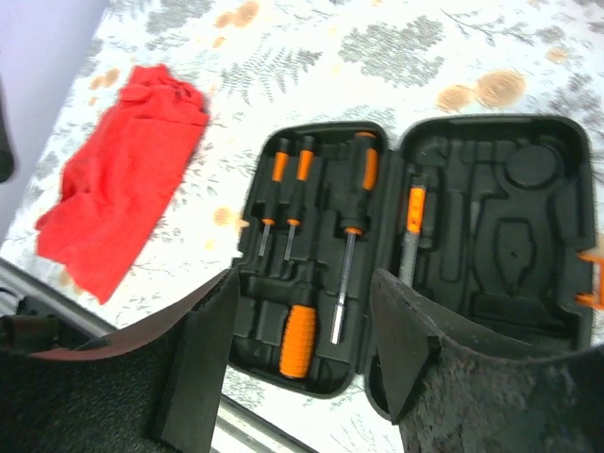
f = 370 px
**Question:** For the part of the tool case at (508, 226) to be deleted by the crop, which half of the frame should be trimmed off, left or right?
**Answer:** right

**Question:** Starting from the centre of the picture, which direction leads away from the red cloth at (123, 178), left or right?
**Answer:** right

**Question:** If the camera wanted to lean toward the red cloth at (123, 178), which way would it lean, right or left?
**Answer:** left

